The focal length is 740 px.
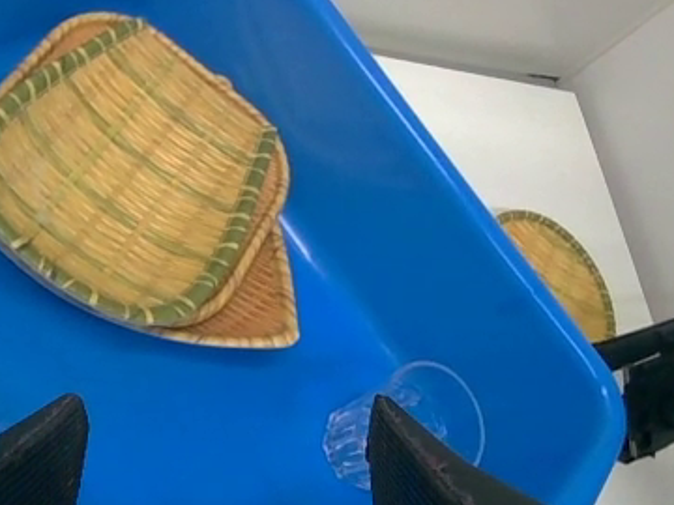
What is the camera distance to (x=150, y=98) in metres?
0.501

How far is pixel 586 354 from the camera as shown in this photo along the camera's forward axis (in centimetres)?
51.4

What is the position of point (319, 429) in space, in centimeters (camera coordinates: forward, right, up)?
(54.0, -1.3, -13.2)

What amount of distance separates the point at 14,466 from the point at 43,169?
1.214 feet

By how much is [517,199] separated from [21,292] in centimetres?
50.9

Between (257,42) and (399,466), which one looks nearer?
(399,466)

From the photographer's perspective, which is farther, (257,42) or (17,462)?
(257,42)

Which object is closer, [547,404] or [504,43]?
[547,404]

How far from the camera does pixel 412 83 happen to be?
30.12 inches

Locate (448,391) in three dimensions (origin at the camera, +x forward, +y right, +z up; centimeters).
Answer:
(57.2, 8.5, -10.8)

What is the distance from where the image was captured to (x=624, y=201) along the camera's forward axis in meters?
0.888

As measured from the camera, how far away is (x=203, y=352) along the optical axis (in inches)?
20.25

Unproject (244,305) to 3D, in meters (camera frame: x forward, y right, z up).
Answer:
(0.498, -0.064, -0.037)

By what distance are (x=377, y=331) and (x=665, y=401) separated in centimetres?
22.5

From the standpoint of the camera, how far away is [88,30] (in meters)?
0.496

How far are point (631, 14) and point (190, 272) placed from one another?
62.4 cm

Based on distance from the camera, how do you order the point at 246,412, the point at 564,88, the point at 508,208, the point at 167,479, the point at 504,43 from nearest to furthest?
the point at 167,479 → the point at 246,412 → the point at 508,208 → the point at 504,43 → the point at 564,88

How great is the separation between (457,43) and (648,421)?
433 mm

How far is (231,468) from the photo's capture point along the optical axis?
0.490 m

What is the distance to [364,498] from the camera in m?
0.536

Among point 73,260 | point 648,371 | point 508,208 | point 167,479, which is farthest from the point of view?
point 508,208

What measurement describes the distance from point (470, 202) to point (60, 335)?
28.6 centimetres

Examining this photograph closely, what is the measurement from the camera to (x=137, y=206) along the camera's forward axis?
46.1 centimetres
